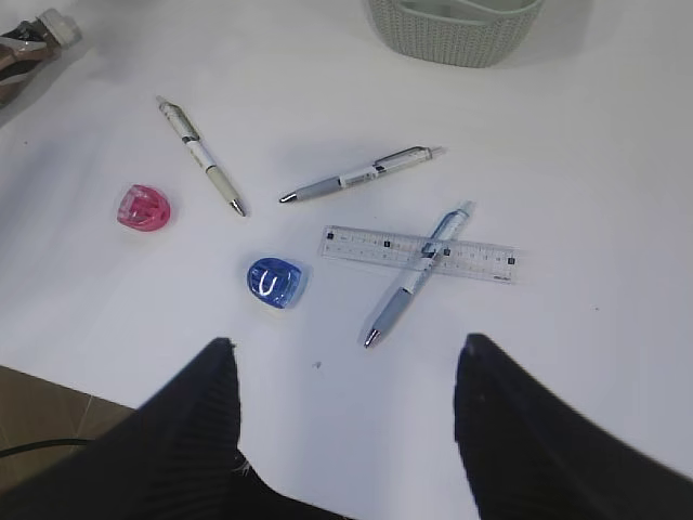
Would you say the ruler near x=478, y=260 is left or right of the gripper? right
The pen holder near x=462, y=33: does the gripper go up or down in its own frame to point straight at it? up
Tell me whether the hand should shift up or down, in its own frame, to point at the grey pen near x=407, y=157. down
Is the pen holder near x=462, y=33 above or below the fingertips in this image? above
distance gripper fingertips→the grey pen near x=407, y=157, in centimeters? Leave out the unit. 35.7
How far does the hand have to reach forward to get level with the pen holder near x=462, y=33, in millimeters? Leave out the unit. 358
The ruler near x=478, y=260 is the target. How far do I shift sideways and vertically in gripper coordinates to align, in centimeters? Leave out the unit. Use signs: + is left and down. (-11.3, 11.8)
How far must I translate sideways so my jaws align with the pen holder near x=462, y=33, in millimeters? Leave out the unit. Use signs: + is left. -103
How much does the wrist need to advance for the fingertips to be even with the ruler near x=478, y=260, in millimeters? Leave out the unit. 278
